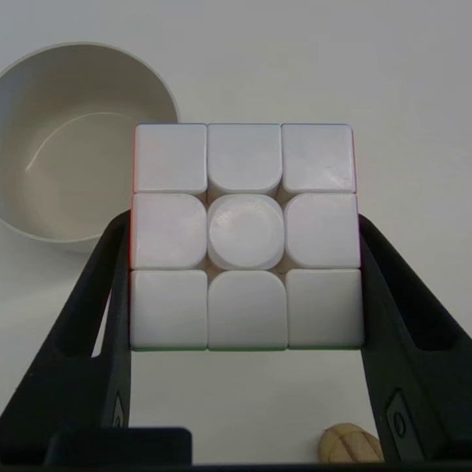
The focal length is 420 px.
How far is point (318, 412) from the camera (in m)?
0.24
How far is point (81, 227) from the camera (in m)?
0.27
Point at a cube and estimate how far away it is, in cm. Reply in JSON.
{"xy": [245, 236], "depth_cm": 10.8}
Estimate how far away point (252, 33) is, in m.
0.31
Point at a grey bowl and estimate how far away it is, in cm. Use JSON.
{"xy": [59, 144], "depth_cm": 27.8}
